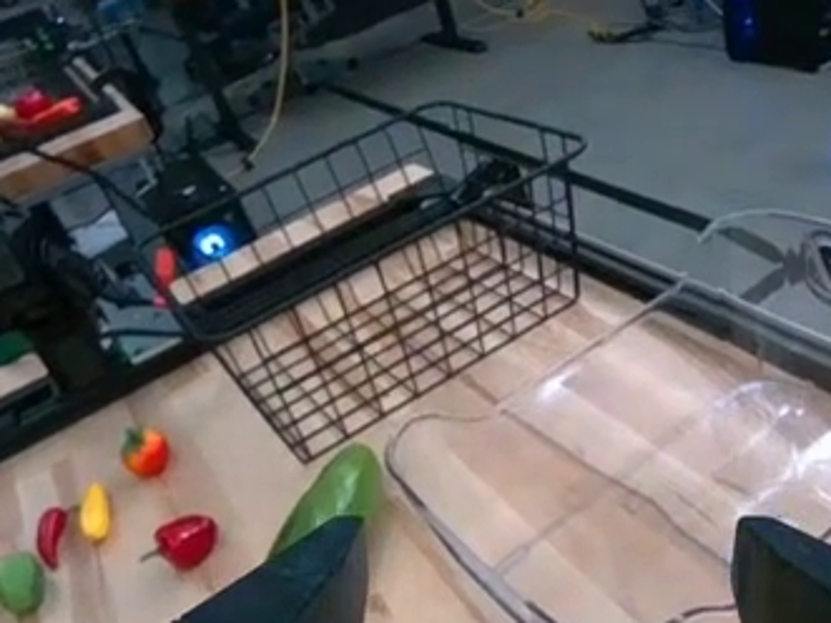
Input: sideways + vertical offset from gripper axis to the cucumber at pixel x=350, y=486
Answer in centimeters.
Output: left: 9.3 cm, then down: 13.9 cm
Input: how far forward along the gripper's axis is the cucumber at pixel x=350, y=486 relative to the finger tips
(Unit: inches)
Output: 12.8 in
